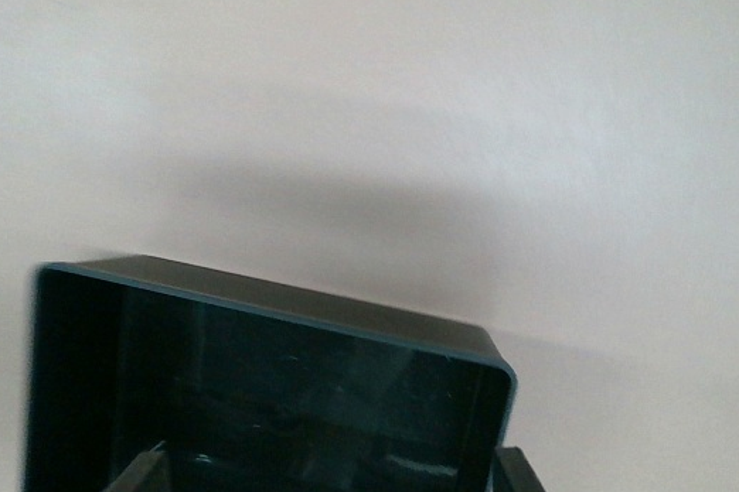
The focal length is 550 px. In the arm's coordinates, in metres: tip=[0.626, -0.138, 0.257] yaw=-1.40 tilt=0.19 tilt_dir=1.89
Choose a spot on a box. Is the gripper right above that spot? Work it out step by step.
Box: pixel (329, 426)
Going straight down, the gripper lands at: (392, 333)
Offset right in the picture ≈ -0.066 m
Offset up in the picture ≈ -0.110 m
Picture right, in the arm's axes = (cos(yaw), sin(yaw)) = (cos(-1.40), sin(-1.40)) = (0.170, -0.985)
Picture up, in the arm's axes = (-sin(yaw), cos(yaw)) = (0.985, 0.170)
Move = offset right × picture right + offset up × picture up = -0.066 × (0.170, -0.985) + (-0.110) × (0.985, 0.170) = (-0.120, 0.046) m
Goal = tip + move = (0.626, -0.138) + (-0.120, 0.046) = (0.506, -0.092) m
Length of the move = √((-0.120)² + 0.046²) = 0.129 m
Lined up (within 0.02 m)? 0.129 ≥ 0.02, so no
